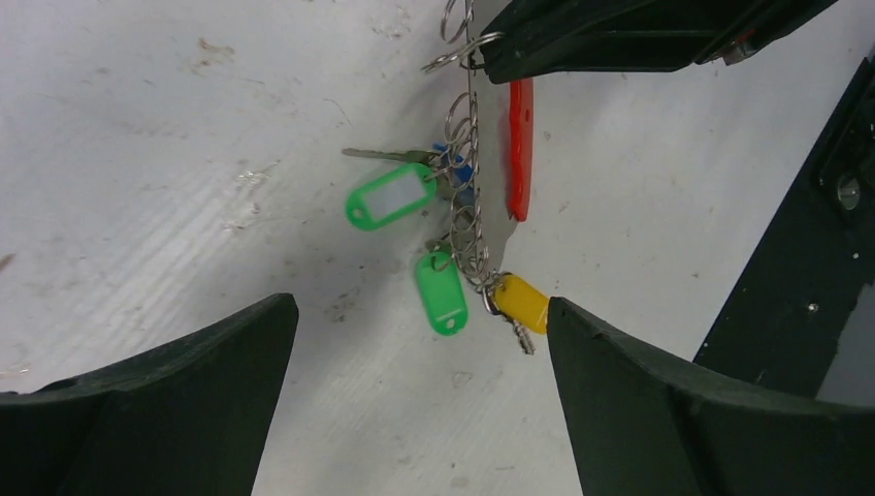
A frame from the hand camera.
Sweeping upward from the bottom border of the picture, would the yellow tag at (520, 302) be reached before the green tag at (399, 191)?
Answer:
Yes.
Relative to the gripper in the camera image, which side does the yellow tag at (520, 302) occupy, right or left?
Answer:
Right.
